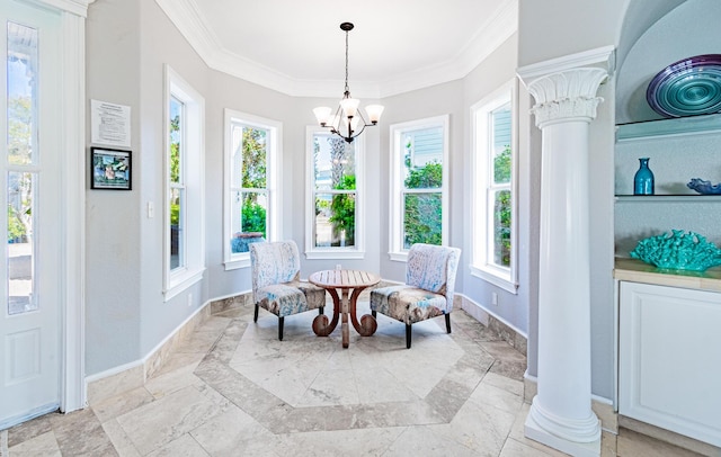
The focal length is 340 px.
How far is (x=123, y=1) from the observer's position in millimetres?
2297

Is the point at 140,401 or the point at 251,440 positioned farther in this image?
the point at 140,401

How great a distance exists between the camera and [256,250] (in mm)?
3660

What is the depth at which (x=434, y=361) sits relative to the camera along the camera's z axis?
9.38 feet

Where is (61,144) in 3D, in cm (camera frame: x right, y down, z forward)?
(-181, -51, 208)

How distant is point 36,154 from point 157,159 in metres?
0.76

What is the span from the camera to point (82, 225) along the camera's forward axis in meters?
2.15

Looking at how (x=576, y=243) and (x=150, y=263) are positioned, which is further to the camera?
(x=150, y=263)

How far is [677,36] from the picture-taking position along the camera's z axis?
2.20m

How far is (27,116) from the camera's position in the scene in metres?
2.04

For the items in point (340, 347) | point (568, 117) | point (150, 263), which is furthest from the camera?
point (340, 347)

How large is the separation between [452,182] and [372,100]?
1.70 meters

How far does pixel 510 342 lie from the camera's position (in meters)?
3.18

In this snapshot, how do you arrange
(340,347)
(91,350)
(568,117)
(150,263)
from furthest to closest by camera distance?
(340,347) → (150,263) → (91,350) → (568,117)

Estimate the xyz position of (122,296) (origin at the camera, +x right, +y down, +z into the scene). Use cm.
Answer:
(-164, 47, 237)

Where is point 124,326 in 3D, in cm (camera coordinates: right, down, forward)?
(-163, 68, 238)

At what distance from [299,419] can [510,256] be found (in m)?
2.34

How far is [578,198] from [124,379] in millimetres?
3070

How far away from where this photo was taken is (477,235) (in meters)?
3.93

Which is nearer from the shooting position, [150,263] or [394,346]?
[150,263]

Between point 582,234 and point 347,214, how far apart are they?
3465mm

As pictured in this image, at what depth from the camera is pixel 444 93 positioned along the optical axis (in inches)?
169

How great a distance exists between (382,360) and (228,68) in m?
3.66
